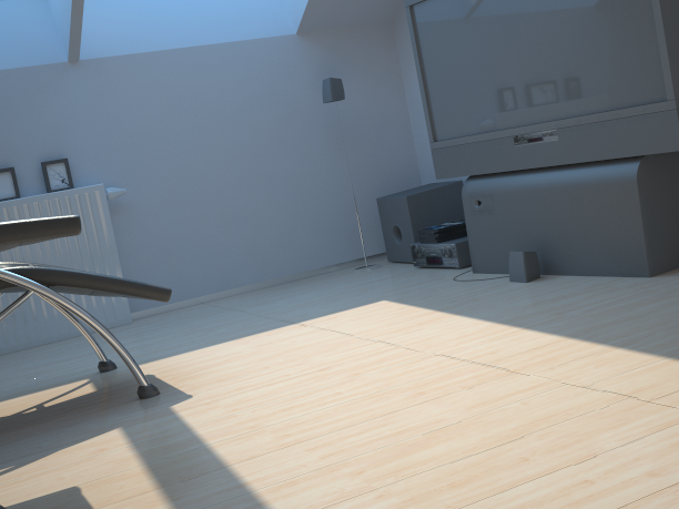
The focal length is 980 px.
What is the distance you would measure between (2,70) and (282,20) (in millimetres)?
1692

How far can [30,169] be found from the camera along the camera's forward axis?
5.51m

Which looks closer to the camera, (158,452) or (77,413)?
(158,452)

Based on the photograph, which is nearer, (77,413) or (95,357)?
(77,413)

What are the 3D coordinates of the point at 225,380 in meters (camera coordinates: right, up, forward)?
(-0.40, -0.45, 3.56)

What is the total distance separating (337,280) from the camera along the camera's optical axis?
5771 millimetres

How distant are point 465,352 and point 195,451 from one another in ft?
3.27

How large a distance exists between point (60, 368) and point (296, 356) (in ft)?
4.45

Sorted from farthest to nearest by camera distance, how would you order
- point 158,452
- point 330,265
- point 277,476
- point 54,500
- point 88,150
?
point 330,265
point 88,150
point 158,452
point 54,500
point 277,476

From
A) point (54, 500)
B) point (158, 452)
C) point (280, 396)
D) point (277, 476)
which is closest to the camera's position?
point (277, 476)

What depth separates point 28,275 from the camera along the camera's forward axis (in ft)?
11.2

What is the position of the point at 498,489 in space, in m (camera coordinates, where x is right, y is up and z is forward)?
(0.32, -0.47, 1.98)

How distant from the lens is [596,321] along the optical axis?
10.9 feet

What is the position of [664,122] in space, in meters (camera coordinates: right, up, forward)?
(1.26, 0.51, 3.74)

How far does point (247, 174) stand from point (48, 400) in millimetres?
2466

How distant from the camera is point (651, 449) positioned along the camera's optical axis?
2.02 m

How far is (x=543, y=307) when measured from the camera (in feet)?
12.3

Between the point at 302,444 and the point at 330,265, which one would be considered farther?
the point at 330,265

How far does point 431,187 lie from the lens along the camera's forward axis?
587 centimetres

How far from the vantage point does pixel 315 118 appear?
6173mm

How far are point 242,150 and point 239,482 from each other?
3824 millimetres

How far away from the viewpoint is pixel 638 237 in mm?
3941

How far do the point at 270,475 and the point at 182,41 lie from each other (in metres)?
3.98
